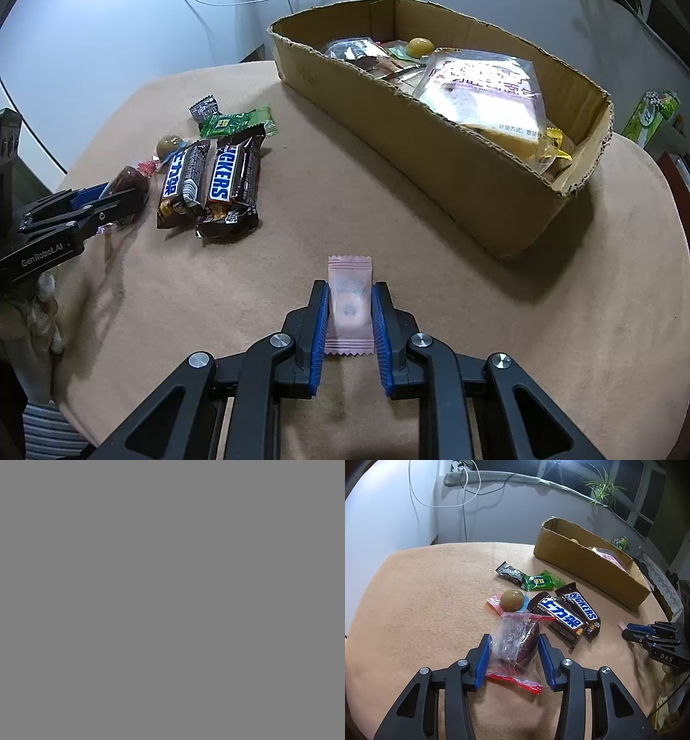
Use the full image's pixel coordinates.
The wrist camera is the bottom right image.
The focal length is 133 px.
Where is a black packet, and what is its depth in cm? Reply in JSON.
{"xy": [510, 572], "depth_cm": 18.4}
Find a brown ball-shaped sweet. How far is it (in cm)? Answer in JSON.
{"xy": [512, 600], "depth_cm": 14.7}
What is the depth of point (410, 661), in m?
0.091
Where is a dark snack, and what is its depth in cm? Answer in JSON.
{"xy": [517, 649], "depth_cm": 9.9}
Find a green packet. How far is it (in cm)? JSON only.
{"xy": [539, 583], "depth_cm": 18.5}
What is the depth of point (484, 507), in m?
0.488
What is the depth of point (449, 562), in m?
0.191
